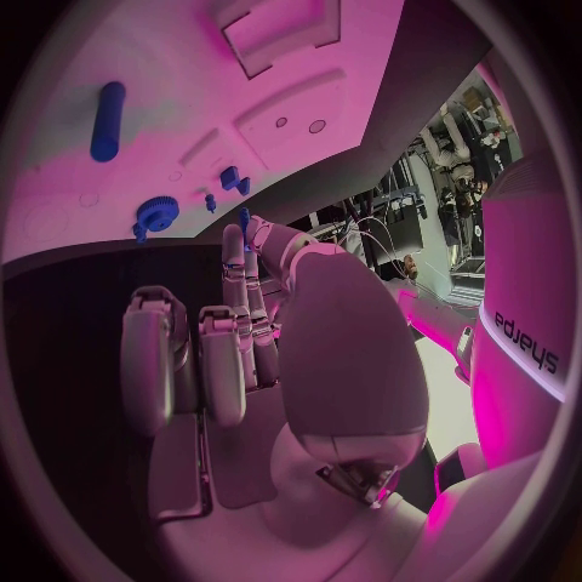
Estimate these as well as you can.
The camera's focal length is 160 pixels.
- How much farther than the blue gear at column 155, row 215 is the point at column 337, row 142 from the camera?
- 4.4 cm
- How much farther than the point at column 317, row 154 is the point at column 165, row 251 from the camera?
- 9.9 cm
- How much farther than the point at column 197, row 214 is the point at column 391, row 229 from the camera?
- 99.2 cm
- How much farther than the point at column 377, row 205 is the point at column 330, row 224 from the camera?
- 42.8 cm
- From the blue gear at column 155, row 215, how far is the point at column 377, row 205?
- 153.0 cm
